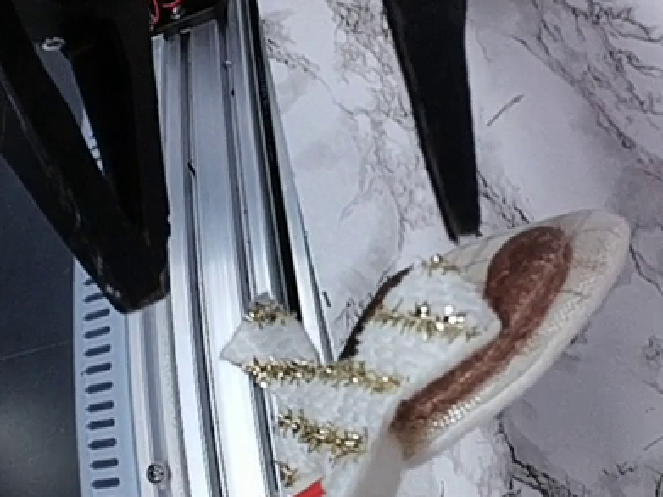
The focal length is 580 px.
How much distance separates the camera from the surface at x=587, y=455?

Roughly 225 mm.

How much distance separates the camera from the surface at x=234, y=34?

Roughly 380 mm.

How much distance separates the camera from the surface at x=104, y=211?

Roughly 92 mm.

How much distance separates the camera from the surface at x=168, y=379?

Roughly 291 mm.

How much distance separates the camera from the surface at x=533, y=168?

Roughly 284 mm.

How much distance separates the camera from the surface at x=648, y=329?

Roughly 238 mm.

